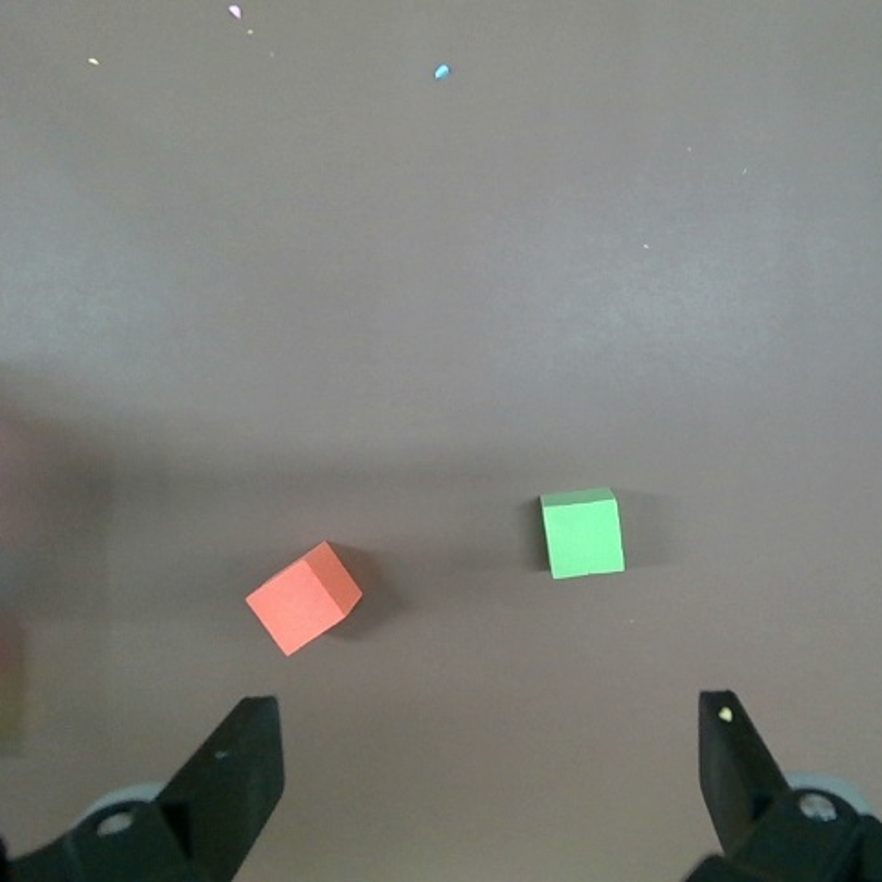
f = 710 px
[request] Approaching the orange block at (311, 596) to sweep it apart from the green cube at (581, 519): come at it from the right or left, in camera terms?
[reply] right
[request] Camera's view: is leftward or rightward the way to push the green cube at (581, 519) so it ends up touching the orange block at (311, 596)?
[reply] leftward
